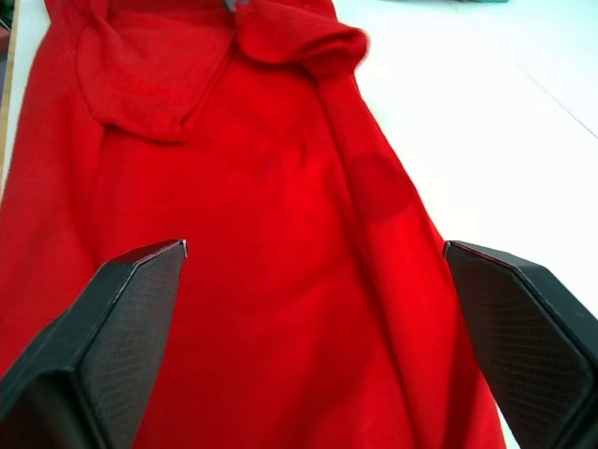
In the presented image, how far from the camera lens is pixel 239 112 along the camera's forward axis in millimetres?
225

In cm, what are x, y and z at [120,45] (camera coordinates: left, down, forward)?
(11.8, -11.5, 23.7)

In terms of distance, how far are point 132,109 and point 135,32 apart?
83 mm

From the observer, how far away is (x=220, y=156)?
7.96 inches

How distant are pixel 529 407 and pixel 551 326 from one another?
1.7 centimetres

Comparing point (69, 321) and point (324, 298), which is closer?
point (69, 321)

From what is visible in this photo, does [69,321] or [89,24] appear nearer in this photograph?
[69,321]

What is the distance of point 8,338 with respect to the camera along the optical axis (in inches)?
5.00

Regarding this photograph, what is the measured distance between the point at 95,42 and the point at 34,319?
0.184m

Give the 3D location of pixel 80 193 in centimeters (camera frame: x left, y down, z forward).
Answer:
(10.4, -1.3, 17.2)

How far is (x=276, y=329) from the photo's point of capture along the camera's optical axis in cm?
14.9

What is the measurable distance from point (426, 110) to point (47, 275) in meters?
0.243

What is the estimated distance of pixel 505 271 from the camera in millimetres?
74

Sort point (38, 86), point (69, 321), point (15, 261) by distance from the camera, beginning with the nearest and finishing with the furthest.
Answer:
point (69, 321)
point (15, 261)
point (38, 86)

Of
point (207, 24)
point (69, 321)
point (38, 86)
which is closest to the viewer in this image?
point (69, 321)

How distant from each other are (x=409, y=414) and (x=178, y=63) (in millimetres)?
242

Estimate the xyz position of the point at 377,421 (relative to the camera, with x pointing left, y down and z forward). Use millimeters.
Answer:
(-28, 72, 131)

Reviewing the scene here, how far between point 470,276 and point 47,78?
0.756 feet

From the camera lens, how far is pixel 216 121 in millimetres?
218

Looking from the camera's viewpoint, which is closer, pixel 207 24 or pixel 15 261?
pixel 15 261

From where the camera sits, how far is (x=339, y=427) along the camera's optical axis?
0.424 feet

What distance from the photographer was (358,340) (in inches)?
5.93

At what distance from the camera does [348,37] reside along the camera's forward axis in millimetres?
229
